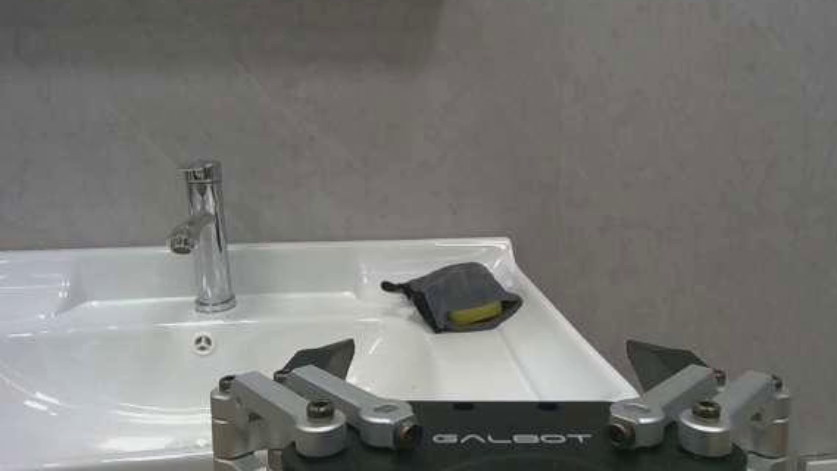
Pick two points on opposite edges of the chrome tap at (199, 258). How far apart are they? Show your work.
Physical span ≈ 19.3 cm
Edge pixels: (190, 161), (205, 311)
Span in pixels = √((205 - 190)² + (311 - 161)²) = 151 px
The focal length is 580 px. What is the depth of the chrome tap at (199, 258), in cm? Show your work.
Distance = focal length × physical span / span in pixels = 580 × 19.3 / 151 = 74.1 cm
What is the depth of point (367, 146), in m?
0.809
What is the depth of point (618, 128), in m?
0.862
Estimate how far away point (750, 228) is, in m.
0.921
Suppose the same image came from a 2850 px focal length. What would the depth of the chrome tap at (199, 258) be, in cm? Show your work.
Distance = focal length × physical span / span in pixels = 2850 × 19.3 / 151 = 364.3 cm
